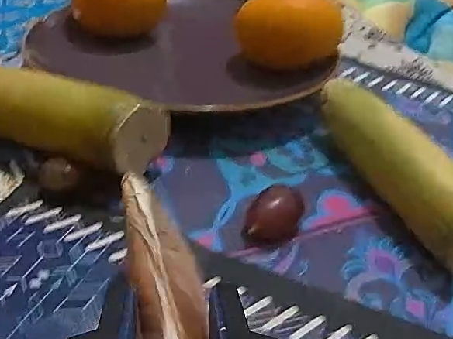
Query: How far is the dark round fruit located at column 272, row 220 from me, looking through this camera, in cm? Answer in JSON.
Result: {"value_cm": 18.1}
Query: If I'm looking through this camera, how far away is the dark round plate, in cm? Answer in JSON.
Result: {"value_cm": 28.7}
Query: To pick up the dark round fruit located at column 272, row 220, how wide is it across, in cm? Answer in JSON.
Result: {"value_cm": 2.1}
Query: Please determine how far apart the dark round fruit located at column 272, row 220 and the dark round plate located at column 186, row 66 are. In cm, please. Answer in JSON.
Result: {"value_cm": 13.9}
